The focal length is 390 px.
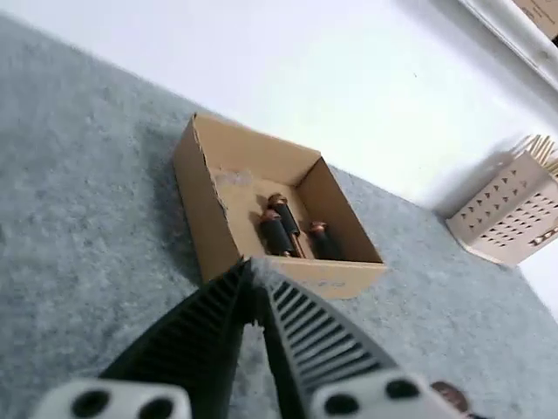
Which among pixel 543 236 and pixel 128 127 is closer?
pixel 128 127

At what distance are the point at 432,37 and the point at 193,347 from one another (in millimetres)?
463

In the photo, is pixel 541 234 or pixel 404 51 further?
pixel 541 234

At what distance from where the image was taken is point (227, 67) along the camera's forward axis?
1.438ft

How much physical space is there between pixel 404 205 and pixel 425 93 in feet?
0.568

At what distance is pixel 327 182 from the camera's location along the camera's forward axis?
41.6 cm

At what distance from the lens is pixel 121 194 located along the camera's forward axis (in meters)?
0.297

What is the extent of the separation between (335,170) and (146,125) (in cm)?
27.2

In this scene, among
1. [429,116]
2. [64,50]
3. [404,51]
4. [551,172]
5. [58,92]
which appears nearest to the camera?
[58,92]

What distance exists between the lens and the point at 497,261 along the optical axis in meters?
0.661

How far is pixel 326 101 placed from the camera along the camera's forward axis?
48.6 cm

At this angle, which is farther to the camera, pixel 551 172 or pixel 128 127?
pixel 551 172

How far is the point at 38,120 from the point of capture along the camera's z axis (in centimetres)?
30.0

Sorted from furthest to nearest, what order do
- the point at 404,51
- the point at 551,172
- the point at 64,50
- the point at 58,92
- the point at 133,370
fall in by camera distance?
the point at 551,172, the point at 404,51, the point at 64,50, the point at 58,92, the point at 133,370

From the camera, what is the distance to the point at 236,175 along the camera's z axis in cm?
39.3

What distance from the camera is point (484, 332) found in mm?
463

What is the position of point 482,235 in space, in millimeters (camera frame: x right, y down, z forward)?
(314, 41, 607)

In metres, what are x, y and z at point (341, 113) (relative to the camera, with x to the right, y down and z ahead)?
(0.080, -0.120, 0.501)

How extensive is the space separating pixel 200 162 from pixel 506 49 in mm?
398

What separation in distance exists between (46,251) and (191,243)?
0.323 feet

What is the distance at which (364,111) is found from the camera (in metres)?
0.503

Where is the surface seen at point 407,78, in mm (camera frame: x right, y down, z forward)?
(157, -158, 480)

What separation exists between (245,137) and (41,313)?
0.738 ft
